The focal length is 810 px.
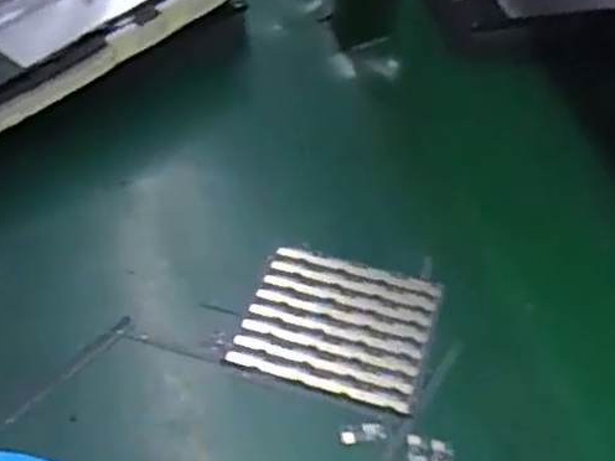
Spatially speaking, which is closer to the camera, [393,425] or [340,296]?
[393,425]

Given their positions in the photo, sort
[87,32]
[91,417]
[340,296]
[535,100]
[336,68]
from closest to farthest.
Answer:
[91,417], [340,296], [87,32], [336,68], [535,100]

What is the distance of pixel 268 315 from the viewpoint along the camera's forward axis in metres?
0.472

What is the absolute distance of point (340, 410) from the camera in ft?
1.412

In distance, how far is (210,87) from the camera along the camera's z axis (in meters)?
0.647

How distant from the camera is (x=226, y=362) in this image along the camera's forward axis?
44.7 centimetres

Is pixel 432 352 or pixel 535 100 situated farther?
pixel 535 100

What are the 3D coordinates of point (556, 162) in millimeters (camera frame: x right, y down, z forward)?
(265, -72, 876)

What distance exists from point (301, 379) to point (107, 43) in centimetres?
27.3

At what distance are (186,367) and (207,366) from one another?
1.2 cm

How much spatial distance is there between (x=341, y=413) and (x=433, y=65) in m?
0.357

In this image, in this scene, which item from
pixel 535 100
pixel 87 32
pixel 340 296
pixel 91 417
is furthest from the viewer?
pixel 535 100

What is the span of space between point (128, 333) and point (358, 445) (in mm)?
147

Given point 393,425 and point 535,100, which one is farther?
point 535,100

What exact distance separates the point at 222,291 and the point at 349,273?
0.078 m

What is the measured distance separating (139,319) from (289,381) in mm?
99

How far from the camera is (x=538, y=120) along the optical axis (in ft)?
2.707

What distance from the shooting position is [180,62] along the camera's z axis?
61.6 centimetres

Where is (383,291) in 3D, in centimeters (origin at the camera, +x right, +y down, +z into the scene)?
(4.6, 3.7, 48.8)

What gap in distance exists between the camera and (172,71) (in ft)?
2.020

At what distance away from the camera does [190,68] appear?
0.626 m

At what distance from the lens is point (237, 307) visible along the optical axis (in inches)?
18.70

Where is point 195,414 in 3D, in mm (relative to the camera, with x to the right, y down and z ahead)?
(-59, 97, 426)
